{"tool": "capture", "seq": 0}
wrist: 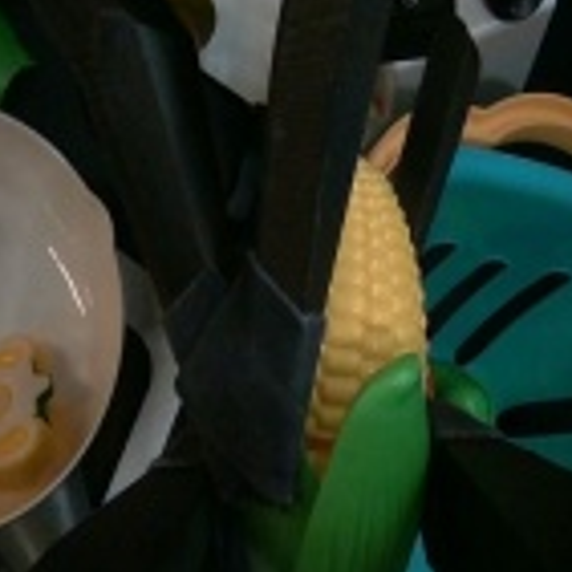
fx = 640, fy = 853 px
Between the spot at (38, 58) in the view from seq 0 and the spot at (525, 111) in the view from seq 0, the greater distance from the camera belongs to the spot at (38, 58) in the view from seq 0.
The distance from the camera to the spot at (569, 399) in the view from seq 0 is 30.5 centimeters.
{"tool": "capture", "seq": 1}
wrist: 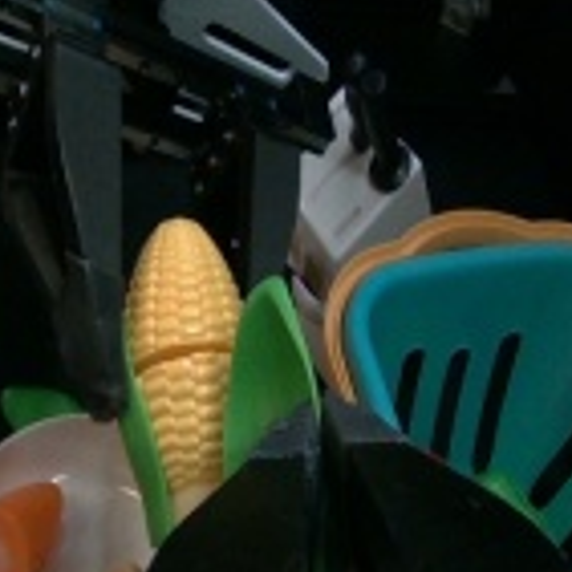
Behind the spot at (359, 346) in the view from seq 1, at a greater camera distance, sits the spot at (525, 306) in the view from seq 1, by 6.5 centimeters.
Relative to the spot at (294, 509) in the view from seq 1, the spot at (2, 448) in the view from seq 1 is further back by 19.0 centimeters.
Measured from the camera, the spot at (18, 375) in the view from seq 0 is 21.4 centimeters away.
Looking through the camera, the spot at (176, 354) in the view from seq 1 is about 15.5 centimeters away.
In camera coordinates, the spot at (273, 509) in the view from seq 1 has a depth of 9.4 centimeters.
